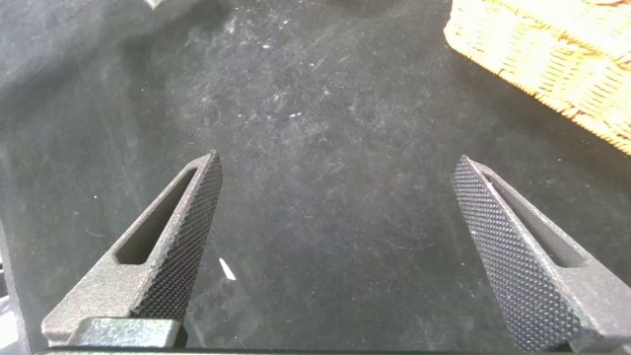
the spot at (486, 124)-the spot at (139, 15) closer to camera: The spot at (486, 124)
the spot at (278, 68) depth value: 12.8 inches
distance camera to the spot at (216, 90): 13.3 inches
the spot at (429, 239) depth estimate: 8.9 inches
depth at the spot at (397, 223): 9.2 inches
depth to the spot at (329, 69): 12.1 inches
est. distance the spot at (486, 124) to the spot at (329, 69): 5.8 inches
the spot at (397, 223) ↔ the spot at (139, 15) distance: 17.4 inches
